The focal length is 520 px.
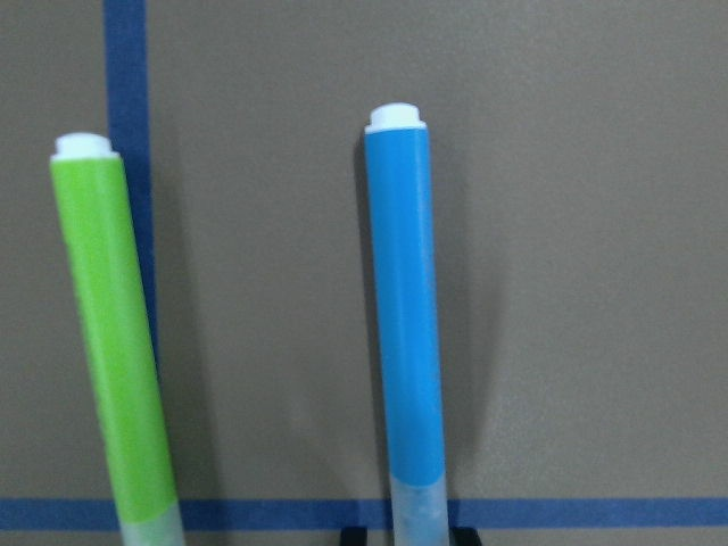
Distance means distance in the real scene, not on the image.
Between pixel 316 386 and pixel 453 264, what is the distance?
0.168 ft

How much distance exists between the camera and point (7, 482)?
0.483 feet

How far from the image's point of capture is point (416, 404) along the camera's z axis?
0.136 m

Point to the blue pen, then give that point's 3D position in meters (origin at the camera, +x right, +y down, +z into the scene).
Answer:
(404, 317), at (0.010, 0.012, 0.132)

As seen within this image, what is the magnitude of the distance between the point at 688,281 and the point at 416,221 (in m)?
0.085

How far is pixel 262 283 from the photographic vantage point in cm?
14.2

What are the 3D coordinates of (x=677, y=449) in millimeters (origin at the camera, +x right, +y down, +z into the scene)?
(95, 54, 159)

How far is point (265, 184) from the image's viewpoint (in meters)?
0.138

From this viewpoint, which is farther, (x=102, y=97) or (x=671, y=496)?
(x=671, y=496)

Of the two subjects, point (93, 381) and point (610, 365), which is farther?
point (610, 365)

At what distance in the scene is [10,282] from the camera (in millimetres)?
138

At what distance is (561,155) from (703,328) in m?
0.067

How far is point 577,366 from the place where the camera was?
15.2 centimetres

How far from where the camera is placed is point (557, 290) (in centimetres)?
14.8

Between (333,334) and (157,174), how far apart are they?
0.063m

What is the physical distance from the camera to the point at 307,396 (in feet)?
0.487

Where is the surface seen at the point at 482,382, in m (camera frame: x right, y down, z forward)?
(0.034, 0.032, 0.151)
